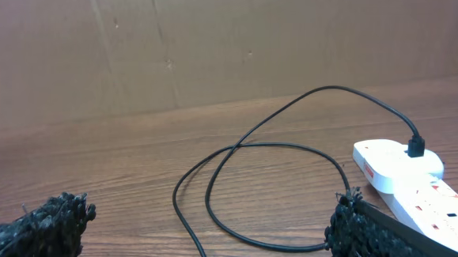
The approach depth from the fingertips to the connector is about 16.1 centimetres.
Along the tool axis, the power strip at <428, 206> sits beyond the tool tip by 12.4 centimetres.
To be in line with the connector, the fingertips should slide 21.5 centimetres right.
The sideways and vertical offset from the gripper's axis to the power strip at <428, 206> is 21.7 centimetres right and 12.1 centimetres down.
